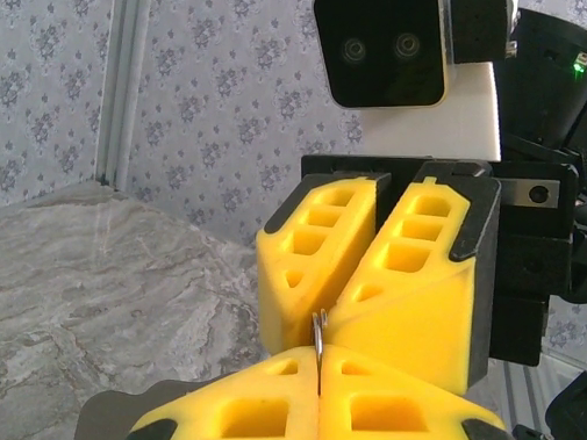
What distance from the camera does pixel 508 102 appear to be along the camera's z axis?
0.202m

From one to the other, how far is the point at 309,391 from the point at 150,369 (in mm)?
444

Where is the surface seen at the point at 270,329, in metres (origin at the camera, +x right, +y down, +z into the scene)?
(-0.006, 0.027, 0.112)

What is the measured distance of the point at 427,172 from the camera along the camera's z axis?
0.469ft

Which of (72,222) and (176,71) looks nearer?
(72,222)

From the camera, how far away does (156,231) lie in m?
0.712

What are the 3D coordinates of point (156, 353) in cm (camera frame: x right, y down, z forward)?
(-14.5, 14.1, 49.3)

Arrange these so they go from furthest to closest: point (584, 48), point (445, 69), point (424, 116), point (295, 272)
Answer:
point (584, 48)
point (424, 116)
point (445, 69)
point (295, 272)

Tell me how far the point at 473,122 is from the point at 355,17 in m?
0.055

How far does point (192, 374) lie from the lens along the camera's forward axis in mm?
481

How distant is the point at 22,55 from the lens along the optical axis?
0.625 metres

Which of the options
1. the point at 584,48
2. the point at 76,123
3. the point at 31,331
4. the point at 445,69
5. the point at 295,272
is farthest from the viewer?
the point at 76,123

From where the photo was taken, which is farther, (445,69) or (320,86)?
(320,86)

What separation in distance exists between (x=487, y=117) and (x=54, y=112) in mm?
724

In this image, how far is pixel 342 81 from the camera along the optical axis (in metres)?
0.155

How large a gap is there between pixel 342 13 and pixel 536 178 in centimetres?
8.4

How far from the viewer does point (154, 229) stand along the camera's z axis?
717mm

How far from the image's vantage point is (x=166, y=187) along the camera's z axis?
2.816ft

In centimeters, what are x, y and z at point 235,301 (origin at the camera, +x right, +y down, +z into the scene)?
(-7.6, 10.7, 60.9)

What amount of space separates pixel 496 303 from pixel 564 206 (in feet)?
0.128

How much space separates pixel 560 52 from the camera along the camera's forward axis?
0.191 metres

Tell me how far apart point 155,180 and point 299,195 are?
0.766m

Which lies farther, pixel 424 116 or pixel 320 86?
pixel 320 86
